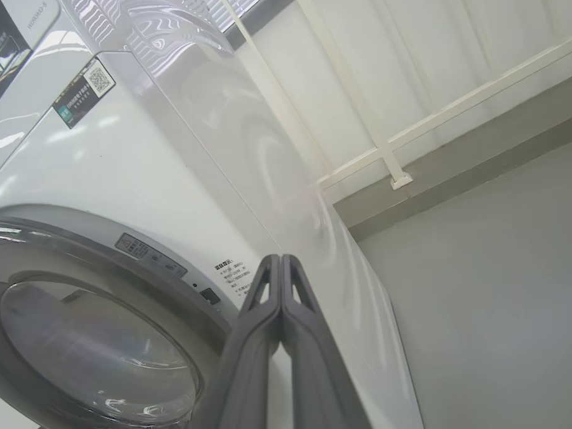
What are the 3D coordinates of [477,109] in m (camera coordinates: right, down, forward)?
(0.683, -0.375, 1.161)

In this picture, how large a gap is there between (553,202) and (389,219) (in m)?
0.448

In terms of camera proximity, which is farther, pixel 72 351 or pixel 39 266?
pixel 72 351

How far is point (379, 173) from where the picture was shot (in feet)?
4.036

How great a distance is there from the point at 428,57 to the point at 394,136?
0.258 meters

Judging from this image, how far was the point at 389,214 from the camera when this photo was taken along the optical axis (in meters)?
1.111

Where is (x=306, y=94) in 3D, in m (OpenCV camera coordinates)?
(0.068, -0.420, 1.128)

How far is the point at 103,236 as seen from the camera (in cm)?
27.6

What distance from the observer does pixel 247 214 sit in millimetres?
319

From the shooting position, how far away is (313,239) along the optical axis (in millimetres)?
470

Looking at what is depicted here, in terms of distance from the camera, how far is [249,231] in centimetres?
31.0

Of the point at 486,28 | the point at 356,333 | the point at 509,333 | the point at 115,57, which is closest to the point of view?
the point at 115,57

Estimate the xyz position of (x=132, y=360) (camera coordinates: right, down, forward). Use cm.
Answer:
(-25.3, 24.0, 47.9)

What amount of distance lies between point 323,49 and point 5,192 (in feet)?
3.298

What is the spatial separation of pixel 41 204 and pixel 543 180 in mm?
1120

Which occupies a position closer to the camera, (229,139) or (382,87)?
(229,139)

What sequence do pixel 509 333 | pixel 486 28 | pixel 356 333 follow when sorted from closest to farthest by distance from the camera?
pixel 356 333 < pixel 509 333 < pixel 486 28

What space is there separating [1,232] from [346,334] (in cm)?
38.9

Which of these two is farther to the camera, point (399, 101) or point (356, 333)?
point (399, 101)

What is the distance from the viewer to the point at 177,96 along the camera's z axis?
12.12 inches

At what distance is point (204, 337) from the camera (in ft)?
0.948

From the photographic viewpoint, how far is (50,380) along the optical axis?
0.463 meters

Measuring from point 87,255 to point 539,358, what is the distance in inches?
27.65
